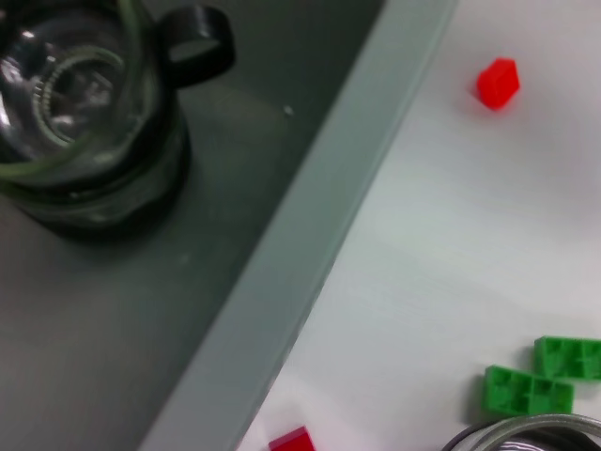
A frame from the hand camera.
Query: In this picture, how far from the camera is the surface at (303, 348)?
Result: Roughly 0.235 meters.
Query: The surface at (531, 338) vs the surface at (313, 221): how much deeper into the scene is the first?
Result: Roughly 0.154 meters.
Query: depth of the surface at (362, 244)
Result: Roughly 0.250 meters.
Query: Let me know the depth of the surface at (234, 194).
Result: Roughly 0.254 meters.
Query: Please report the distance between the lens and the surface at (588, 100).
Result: Roughly 0.275 meters.
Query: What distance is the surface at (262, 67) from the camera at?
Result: Roughly 0.275 meters.
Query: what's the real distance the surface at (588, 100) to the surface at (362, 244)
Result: Roughly 0.132 meters.
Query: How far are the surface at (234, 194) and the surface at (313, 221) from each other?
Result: Roughly 0.174 meters.
